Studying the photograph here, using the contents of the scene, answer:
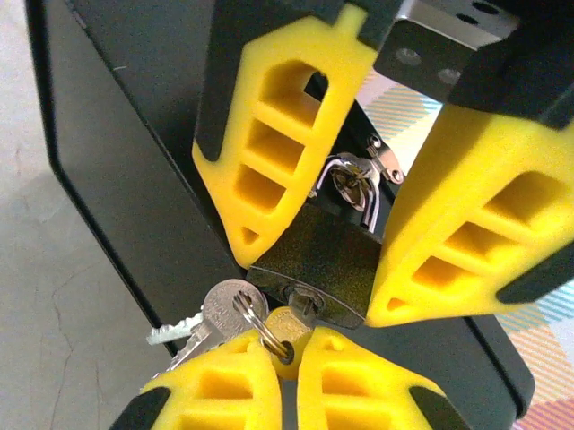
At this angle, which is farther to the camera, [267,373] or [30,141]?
[30,141]

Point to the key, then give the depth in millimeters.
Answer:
(289, 325), 85 millimeters

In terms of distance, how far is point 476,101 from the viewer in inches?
2.64

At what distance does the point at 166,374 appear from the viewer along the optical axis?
2.69 inches

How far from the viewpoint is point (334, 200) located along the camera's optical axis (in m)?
0.117

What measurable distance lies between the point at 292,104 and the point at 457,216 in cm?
3.4

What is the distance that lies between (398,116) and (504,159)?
0.615 meters

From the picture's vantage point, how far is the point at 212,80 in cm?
5.7

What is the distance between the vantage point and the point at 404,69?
0.141 meters

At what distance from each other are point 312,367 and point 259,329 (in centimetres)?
2.0

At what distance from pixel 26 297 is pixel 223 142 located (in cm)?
19.9

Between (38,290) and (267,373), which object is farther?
(38,290)

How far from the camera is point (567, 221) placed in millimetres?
54

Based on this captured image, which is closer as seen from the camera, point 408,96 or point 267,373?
point 267,373

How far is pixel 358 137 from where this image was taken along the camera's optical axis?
0.129 meters

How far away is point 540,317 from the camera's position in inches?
18.20

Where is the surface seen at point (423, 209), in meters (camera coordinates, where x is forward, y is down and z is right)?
(0.067, -0.001, 0.027)

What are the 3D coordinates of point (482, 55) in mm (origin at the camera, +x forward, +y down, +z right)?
(79, -36, 45)
